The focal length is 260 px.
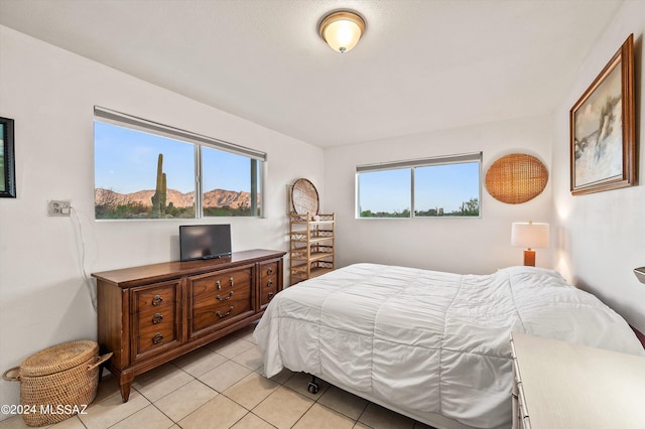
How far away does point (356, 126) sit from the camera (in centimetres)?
347

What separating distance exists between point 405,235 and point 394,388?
2593 millimetres

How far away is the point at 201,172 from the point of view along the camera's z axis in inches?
112

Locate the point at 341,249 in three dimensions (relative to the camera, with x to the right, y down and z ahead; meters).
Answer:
(0.32, 0.59, 4.45)

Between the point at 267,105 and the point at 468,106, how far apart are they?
7.03 feet

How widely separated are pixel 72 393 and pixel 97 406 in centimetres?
21

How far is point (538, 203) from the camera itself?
122 inches

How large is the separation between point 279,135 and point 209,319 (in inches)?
101

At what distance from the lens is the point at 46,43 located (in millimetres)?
1818

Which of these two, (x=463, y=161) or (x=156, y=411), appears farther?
(x=463, y=161)

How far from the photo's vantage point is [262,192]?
3578 millimetres

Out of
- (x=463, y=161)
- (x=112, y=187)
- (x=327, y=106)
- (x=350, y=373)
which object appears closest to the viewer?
(x=350, y=373)

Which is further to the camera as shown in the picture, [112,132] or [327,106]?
[327,106]

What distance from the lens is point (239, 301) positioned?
2609mm

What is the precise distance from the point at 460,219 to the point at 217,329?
10.4ft

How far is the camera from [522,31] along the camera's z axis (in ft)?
5.41

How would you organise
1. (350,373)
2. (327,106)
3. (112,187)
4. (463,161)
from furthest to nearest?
(463,161) > (327,106) > (112,187) > (350,373)

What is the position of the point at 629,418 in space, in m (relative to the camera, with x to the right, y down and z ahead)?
(0.79, 0.52, 0.67)

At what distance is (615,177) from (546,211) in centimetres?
190

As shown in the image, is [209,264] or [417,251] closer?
[209,264]

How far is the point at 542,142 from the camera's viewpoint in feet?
10.0

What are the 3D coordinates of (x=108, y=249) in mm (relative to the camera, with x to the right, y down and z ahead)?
(-1717, 279, 2100)

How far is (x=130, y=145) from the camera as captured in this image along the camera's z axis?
7.59 ft
